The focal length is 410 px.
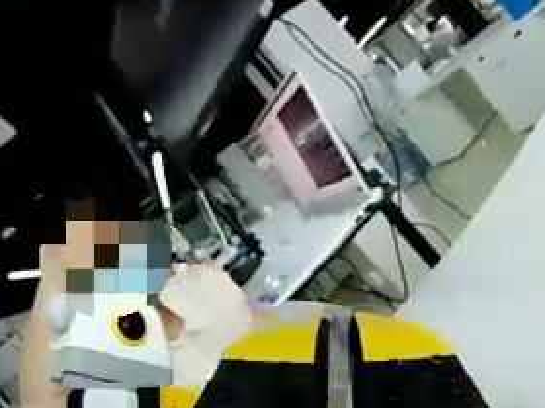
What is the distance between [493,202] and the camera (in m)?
0.60

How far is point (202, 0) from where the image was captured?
592mm

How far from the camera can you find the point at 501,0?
7.082 ft

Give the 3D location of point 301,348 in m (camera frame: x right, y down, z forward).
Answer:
(0.006, 0.034, 0.094)

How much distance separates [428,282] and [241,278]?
420 millimetres

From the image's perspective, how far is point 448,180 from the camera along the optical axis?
10.623 ft

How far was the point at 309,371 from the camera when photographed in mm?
84

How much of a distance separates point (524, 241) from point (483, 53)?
2509 mm

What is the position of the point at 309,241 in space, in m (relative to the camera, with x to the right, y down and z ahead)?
(0.065, 0.067, 0.737)

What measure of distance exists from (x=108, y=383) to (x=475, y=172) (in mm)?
3145

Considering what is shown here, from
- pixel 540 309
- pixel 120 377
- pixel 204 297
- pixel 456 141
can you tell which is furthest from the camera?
pixel 456 141

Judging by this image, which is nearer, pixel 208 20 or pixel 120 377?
pixel 120 377

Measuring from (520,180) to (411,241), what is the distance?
301 mm

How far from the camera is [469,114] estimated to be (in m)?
3.42

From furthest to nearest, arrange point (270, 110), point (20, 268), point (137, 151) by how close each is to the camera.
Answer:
point (20, 268)
point (137, 151)
point (270, 110)

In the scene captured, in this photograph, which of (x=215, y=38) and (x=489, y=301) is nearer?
(x=489, y=301)

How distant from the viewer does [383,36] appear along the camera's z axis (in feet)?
16.68

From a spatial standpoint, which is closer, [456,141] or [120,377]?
[120,377]

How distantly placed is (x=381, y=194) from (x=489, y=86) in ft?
8.11

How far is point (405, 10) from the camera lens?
16.232ft

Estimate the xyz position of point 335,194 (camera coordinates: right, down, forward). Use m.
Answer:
(0.114, -0.017, 0.751)

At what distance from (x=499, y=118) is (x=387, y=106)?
106.5cm

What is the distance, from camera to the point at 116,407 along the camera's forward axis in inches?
6.83
